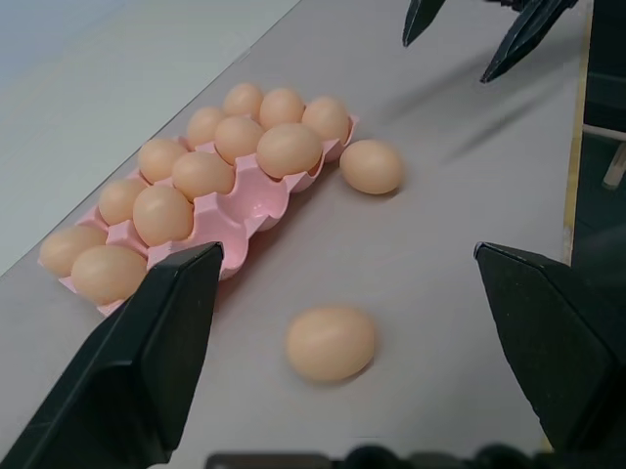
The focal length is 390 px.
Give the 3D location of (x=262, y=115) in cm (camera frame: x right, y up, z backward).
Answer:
(-4.2, 10.0, -31.9)

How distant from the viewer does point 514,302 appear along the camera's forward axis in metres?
0.086

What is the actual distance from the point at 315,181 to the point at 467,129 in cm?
13.2

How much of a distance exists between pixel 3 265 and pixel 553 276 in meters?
0.376

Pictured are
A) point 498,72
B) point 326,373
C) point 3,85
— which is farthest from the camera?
point 3,85

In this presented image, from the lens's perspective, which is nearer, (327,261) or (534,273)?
(534,273)

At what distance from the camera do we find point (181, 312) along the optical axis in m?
0.071

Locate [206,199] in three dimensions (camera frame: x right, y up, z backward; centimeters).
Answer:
(-7.2, 2.4, -26.0)

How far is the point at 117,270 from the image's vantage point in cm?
23.2

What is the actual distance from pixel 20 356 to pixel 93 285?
0.269ft

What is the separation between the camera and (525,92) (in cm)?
33.3

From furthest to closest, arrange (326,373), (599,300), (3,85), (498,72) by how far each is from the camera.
(3,85) → (498,72) → (326,373) → (599,300)

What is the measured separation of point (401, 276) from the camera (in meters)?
0.237

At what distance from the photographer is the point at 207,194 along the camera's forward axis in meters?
0.263

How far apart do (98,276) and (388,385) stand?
0.177 meters

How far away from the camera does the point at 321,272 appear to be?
25.0 cm

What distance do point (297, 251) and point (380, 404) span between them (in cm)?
11.3

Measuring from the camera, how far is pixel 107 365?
0.186 ft

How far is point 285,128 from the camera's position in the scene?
26.8cm

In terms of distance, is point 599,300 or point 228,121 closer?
point 599,300

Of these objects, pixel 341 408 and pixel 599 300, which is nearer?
pixel 599 300

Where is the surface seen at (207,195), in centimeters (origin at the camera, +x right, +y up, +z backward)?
(-7.1, 2.7, -26.2)

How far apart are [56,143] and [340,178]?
328mm
